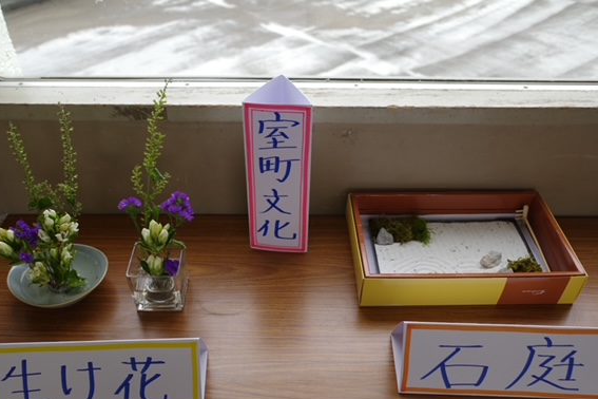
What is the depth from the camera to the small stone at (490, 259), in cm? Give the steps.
Edges: (480, 260), (501, 260)
Actual size across the view ≈ 2.6 cm
Size in the image = 501 − 480 = 21 px
Focal length ≈ 530 px
Distance from the camera = focal length × actual size / size in the image = 530 × 2.6 / 21 = 65.6 cm
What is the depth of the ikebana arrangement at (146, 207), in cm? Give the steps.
Edges: (157, 92), (182, 311)
Actual size across the view ≈ 22.9 cm
Size in the image = √((182 − 157)² + (311 − 92)²) = 220 px
Distance from the camera = focal length × actual size / size in the image = 530 × 22.9 / 220 = 55.2 cm
